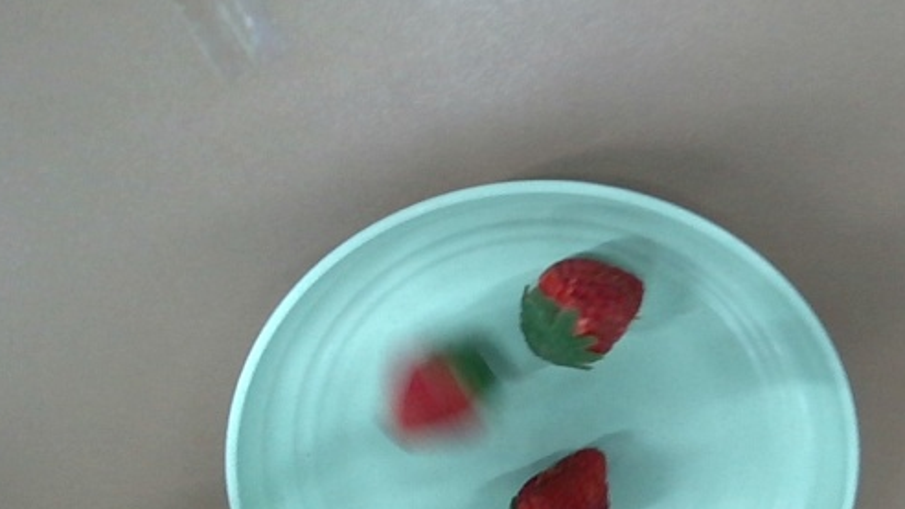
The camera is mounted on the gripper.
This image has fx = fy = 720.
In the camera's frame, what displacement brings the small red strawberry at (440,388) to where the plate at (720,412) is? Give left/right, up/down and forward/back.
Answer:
91 mm to the right, 9 mm down, 14 mm forward
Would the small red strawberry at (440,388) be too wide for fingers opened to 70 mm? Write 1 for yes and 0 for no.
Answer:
0
